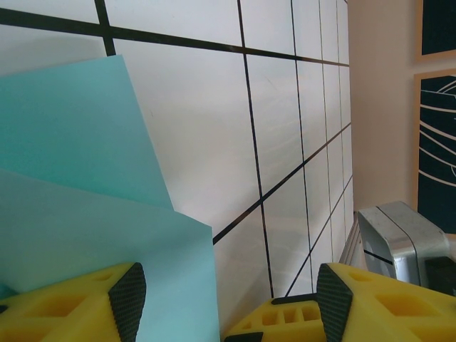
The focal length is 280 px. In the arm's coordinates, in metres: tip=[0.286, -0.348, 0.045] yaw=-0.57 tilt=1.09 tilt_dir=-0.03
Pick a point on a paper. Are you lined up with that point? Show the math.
Paper: at (73, 131)
Where the gripper would land if it went straight down: (158, 259)
Offset right in the image ≈ -0.032 m
Offset up in the image ≈ 0.047 m
Image right, in the arm's axes = (cos(yaw), sin(yaw)) = (cos(-0.57), sin(-0.57)) = (0.842, -0.540)
Image up, in the arm's axes = (-sin(yaw), cos(yaw)) = (0.540, 0.842)
Move = offset right × image right + offset up × image up = -0.032 × (0.842, -0.540) + 0.047 × (0.540, 0.842) = (-0.002, 0.057) m
New position = tip + move = (0.286, -0.348) + (-0.002, 0.057) = (0.284, -0.291) m
Distance to move = √((-0.002)² + 0.057²) = 0.057 m
Lined up (within 0.02 m)? 0.057 ≥ 0.02, so no
